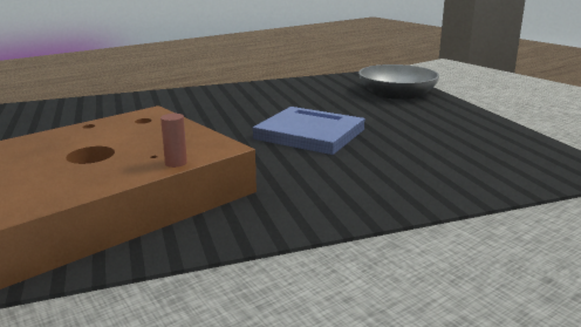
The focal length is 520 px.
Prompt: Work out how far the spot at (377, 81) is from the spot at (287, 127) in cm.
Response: About 16.3 centimeters

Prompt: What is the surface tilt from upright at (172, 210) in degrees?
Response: About 0°

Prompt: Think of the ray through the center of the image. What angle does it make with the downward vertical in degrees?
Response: About 67°

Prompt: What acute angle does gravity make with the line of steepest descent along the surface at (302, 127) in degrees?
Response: About 90°

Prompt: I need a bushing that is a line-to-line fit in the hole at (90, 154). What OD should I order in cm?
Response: About 3.3 centimeters

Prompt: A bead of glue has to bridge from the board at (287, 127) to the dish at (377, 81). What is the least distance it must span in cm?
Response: About 10.0 centimeters

